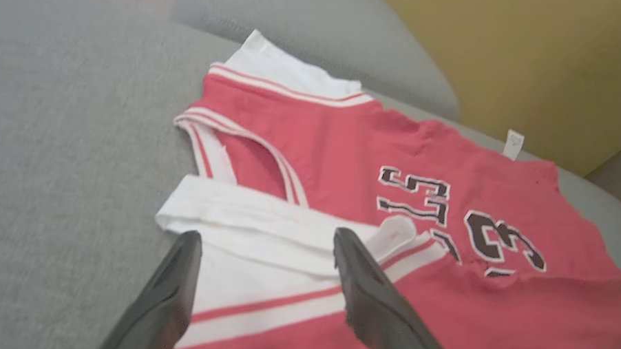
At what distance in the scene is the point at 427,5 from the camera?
98.5 centimetres

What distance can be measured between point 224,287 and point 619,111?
2.659ft

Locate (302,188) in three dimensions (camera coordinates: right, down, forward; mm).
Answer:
(-5, 9, 216)

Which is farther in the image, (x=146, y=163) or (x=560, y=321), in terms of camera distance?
(x=560, y=321)

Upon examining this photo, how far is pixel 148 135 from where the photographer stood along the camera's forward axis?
198mm

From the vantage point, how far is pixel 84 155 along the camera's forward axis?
16.7cm

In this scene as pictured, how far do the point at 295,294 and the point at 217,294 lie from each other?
0.04 meters

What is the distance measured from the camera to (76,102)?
0.631 feet

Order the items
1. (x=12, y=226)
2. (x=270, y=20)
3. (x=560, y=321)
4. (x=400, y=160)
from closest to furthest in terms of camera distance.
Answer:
(x=12, y=226), (x=560, y=321), (x=400, y=160), (x=270, y=20)

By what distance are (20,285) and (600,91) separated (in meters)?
0.82

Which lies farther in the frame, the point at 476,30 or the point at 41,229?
the point at 476,30

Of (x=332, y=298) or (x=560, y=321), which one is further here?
(x=560, y=321)

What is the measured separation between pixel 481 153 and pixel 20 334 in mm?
398

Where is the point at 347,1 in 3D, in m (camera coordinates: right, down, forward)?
(0.073, -0.357, 0.746)

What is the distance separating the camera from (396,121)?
342mm

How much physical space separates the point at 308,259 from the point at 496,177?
265mm

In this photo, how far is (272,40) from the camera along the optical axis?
531 mm

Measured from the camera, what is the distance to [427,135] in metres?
0.35

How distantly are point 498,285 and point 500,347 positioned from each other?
0.04 m

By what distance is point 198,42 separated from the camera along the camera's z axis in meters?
0.32

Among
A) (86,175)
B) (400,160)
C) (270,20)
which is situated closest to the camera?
(86,175)

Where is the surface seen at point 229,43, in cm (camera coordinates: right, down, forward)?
(-8.4, -13.5, 35.5)

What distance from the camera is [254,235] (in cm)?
16.8
